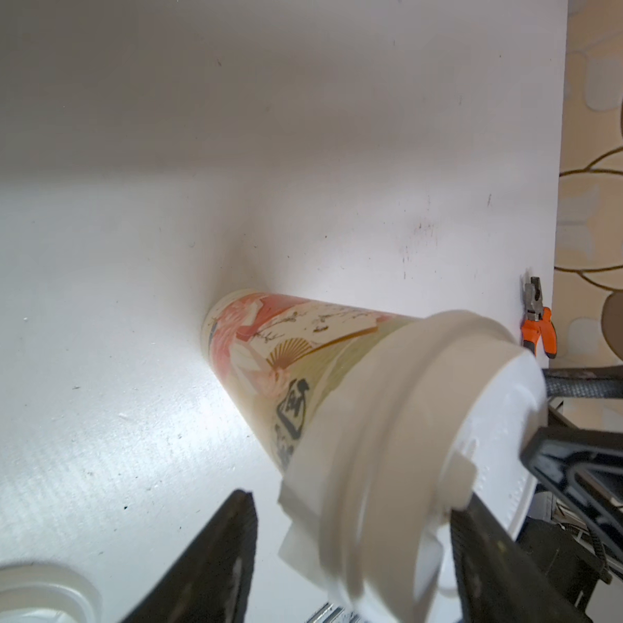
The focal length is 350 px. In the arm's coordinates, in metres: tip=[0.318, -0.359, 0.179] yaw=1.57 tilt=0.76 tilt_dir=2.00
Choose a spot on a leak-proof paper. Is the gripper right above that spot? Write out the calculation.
Leak-proof paper: pixel (305, 487)
Going straight down, the gripper lands at: (353, 508)
Gap right in the image ≈ -0.012 m
Gap up in the image ≈ 0.008 m
Image right, in the arm's axes = (cos(yaw), sin(yaw)) = (cos(1.57), sin(1.57)) = (0.001, 1.000)
Image up, in the arm's axes = (-sin(yaw), cos(yaw)) = (-1.000, 0.001)
Move = gap right × image right + gap up × image up = -0.012 × (0.001, 1.000) + 0.008 × (-1.000, 0.001) = (-0.008, -0.012) m
Goal = tip + move = (0.318, -0.359) + (-0.008, -0.012) = (0.310, -0.371) m
Distance to move = √((-0.008)² + (-0.012)²) = 0.014 m
Lined up (within 0.02 m)? 0.014 < 0.02, so yes
